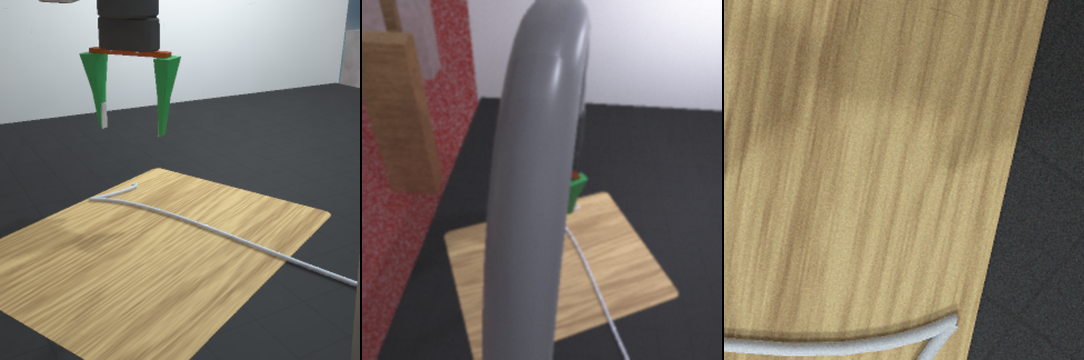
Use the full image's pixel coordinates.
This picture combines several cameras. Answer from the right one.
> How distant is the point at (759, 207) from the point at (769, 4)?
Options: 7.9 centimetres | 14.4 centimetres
7.9 centimetres
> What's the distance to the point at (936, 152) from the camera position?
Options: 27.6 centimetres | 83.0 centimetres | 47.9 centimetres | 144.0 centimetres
27.6 centimetres
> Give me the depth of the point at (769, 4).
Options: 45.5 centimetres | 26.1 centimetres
26.1 centimetres
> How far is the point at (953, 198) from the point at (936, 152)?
2.0 centimetres.
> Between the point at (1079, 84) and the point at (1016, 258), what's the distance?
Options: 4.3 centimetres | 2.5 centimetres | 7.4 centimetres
7.4 centimetres
